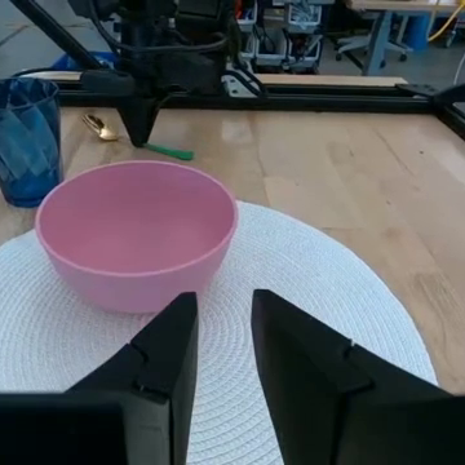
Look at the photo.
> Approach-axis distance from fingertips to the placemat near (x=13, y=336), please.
That'd be 16.5 cm.
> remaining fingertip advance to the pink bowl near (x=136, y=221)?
That'd be 27.1 cm.
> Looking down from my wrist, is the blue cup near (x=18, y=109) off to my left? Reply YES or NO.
YES
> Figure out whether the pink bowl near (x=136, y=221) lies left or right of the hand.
That's left.
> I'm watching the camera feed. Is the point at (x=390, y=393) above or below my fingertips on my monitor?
In the camera image, the point at (x=390, y=393) is below the fingertips.
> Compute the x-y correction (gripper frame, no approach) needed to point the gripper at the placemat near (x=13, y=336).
To line the gripper up with the placemat near (x=13, y=336) in its own frame, it should move 13.5 cm to the left and 12.2 cm down.
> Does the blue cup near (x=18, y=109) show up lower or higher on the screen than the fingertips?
The blue cup near (x=18, y=109) is higher in the picture.
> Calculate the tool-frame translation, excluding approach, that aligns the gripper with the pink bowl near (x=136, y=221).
Move 5.4 cm to the left and 6.9 cm down.
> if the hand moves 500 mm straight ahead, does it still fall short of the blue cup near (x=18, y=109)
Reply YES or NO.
NO
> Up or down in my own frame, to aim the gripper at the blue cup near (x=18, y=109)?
In gripper coordinates, pointing straight at the blue cup near (x=18, y=109) requires the gripper to move up.
